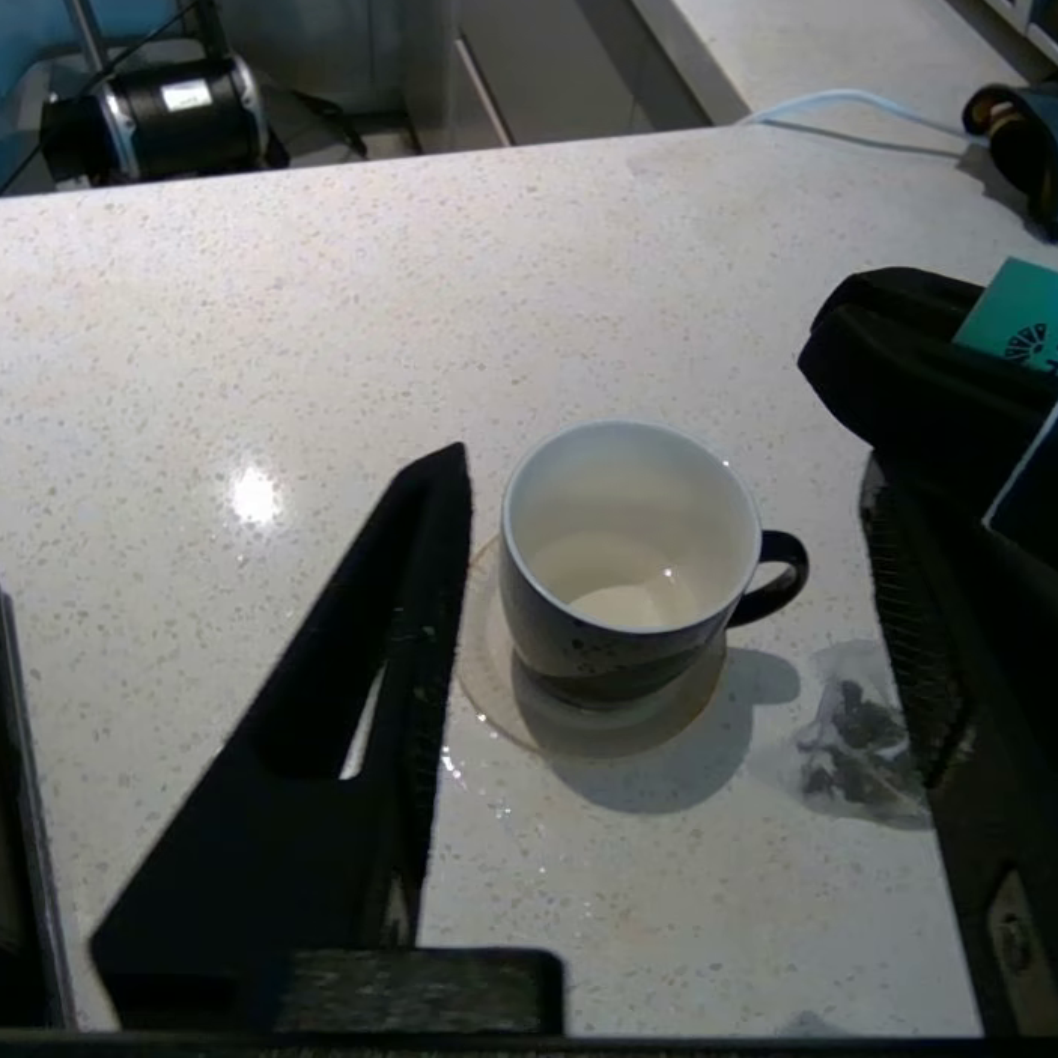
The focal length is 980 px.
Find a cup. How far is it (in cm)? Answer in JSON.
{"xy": [640, 544], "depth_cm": 36.6}
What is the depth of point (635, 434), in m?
0.37
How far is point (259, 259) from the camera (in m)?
0.52
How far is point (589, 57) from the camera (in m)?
0.94
